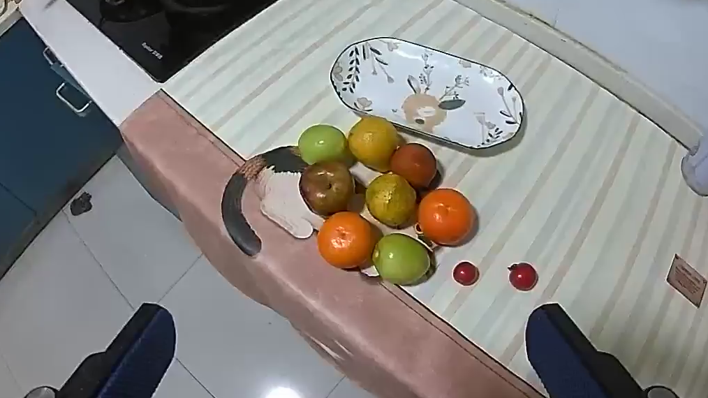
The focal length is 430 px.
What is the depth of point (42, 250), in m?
1.307
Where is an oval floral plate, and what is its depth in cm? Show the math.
Pixel: (459, 102)
Edge pixels: (335, 60), (521, 122)
Size in the image = sqrt((521 - 335)^2 + (122 - 60)^2) = 196 px
Physical size ≈ 27.9 cm
Distance = focal length * physical size / size in the image = 430 * 27.9 / 196 = 61.2 cm
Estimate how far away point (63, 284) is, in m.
1.247
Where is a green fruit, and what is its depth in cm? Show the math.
Pixel: (401, 260)
Edge pixels: (390, 282), (412, 238)
Size in the image = sqrt((412 - 390)^2 + (282 - 238)^2) = 49 px
Physical size ≈ 5.2 cm
Distance = focal length * physical size / size in the image = 430 * 5.2 / 49 = 45.6 cm
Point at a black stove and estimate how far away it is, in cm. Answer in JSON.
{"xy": [161, 33], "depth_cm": 69.5}
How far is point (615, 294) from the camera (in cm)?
44.9
